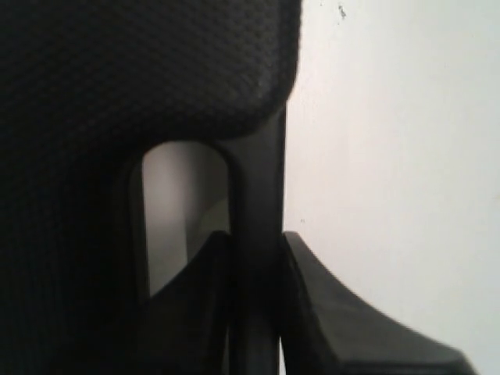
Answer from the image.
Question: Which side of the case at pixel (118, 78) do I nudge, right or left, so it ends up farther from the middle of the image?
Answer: Right

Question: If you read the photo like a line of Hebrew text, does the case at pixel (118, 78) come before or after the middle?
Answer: After

